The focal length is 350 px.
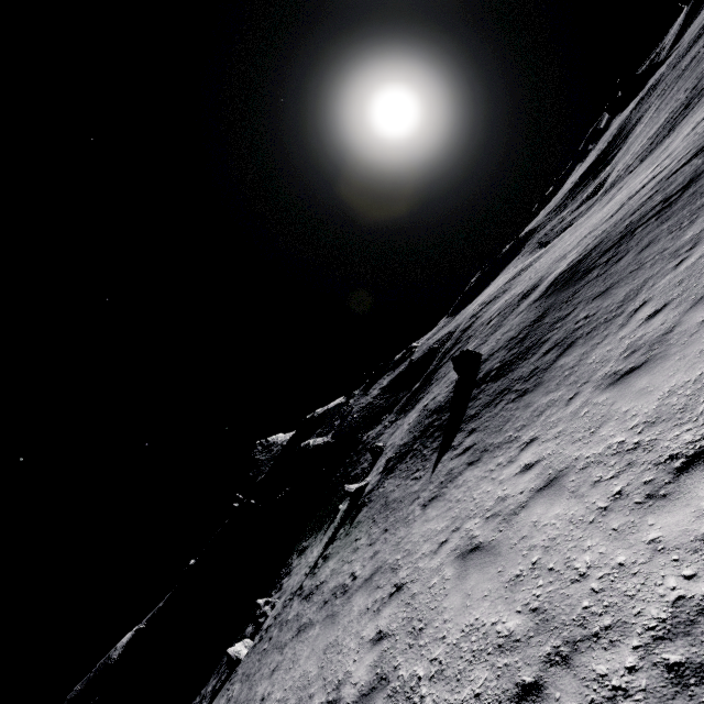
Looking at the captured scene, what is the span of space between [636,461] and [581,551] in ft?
4.46

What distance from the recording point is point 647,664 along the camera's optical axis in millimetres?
2533

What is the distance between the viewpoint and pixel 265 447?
223ft

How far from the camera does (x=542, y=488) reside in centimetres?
562

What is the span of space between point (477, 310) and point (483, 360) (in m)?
16.8

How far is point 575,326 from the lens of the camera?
10.8 meters

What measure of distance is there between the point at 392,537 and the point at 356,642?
349 cm

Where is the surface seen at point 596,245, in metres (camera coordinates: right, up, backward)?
(10.77, 4.67, -15.48)

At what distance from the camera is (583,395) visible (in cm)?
717

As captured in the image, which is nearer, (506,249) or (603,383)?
(603,383)

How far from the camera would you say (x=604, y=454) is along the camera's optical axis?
16.4 ft

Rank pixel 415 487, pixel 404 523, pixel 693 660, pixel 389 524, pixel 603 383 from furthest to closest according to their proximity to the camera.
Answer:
pixel 415 487
pixel 389 524
pixel 404 523
pixel 603 383
pixel 693 660

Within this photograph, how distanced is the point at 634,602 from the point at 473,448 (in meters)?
7.55

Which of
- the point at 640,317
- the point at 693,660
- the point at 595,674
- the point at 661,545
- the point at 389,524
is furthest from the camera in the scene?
the point at 389,524

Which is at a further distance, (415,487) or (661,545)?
(415,487)

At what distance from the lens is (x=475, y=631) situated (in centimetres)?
428

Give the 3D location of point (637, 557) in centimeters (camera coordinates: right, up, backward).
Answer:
(266, -191, -328)

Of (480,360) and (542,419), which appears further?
(480,360)

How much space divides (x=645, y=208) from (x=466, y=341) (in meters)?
13.5

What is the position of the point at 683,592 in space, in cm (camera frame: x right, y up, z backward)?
(256, -185, -271)

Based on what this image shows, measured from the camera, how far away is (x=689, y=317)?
5.93m

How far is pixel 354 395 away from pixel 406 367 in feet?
54.0

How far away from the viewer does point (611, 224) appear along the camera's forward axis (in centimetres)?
1672
